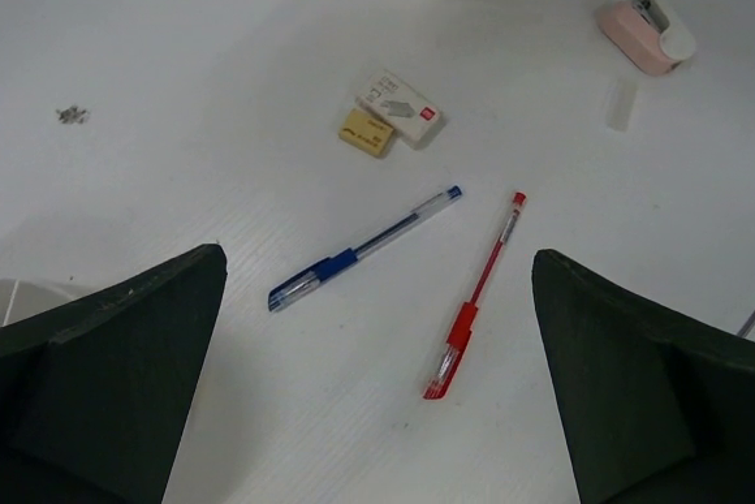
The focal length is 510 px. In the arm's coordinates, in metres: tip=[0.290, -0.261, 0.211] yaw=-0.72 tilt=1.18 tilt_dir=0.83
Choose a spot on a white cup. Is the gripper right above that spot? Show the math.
White cup: pixel (12, 298)
Going straight down, the gripper lands at: (373, 311)
Gap right in the image ≈ -0.174 m
Gap up in the image ≈ -0.003 m
Image right, in the arm's axes = (cos(yaw), sin(yaw)) = (cos(-0.72), sin(-0.72)) = (0.752, -0.659)
Image up, in the arm's axes = (-sin(yaw), cos(yaw)) = (0.659, 0.752)
Move = gap right × image right + gap up × image up = -0.174 × (0.752, -0.659) + (-0.003) × (0.659, 0.752) = (-0.133, 0.112) m
Target = tip + move = (0.290, -0.261) + (-0.133, 0.112) = (0.157, -0.149) m
Distance to move = √((-0.133)² + 0.112²) = 0.174 m
Lined up (within 0.02 m)? 0.174 ≥ 0.02, so no
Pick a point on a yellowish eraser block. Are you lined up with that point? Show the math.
Yellowish eraser block: pixel (367, 132)
Going straight down, the gripper lands at: (373, 311)
Gap right in the image ≈ -0.007 m
Gap up in the image ≈ 0.119 m
Image right, in the arm's axes = (cos(yaw), sin(yaw)) = (cos(-0.72), sin(-0.72)) = (0.752, -0.659)
Image up, in the arm's axes = (-sin(yaw), cos(yaw)) = (0.659, 0.752)
Move = gap right × image right + gap up × image up = -0.007 × (0.752, -0.659) + 0.119 × (0.659, 0.752) = (0.073, 0.094) m
Target = tip + move = (0.290, -0.261) + (0.073, 0.094) = (0.363, -0.167) m
Distance to move = √(0.073² + 0.094²) = 0.119 m
Lined up (within 0.02 m)? 0.119 ≥ 0.02, so no
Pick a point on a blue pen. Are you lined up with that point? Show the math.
Blue pen: pixel (365, 249)
Going straight down, the gripper lands at: (373, 311)
Gap right in the image ≈ -0.007 m
Gap up in the image ≈ 0.039 m
Image right, in the arm's axes = (cos(yaw), sin(yaw)) = (cos(-0.72), sin(-0.72)) = (0.752, -0.659)
Image up, in the arm's axes = (-sin(yaw), cos(yaw)) = (0.659, 0.752)
Move = gap right × image right + gap up × image up = -0.007 × (0.752, -0.659) + 0.039 × (0.659, 0.752) = (0.020, 0.034) m
Target = tip + move = (0.290, -0.261) + (0.020, 0.034) = (0.310, -0.227) m
Distance to move = √(0.020² + 0.034²) = 0.039 m
Lined up (within 0.02 m)? 0.039 ≥ 0.02, so no
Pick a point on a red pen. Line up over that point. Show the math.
Red pen: pixel (462, 324)
Going straight down, the gripper lands at: (373, 311)
Gap right in the image ≈ 0.057 m
Gap up in the image ≈ -0.009 m
Image right, in the arm's axes = (cos(yaw), sin(yaw)) = (cos(-0.72), sin(-0.72)) = (0.752, -0.659)
Image up, in the arm's axes = (-sin(yaw), cos(yaw)) = (0.659, 0.752)
Move = gap right × image right + gap up × image up = 0.057 × (0.752, -0.659) + (-0.009) × (0.659, 0.752) = (0.037, -0.044) m
Target = tip + move = (0.290, -0.261) + (0.037, -0.044) = (0.327, -0.305) m
Distance to move = √(0.037² + (-0.044)²) = 0.057 m
Lined up already (within 0.02 m)? 0.057 ≥ 0.02, so no
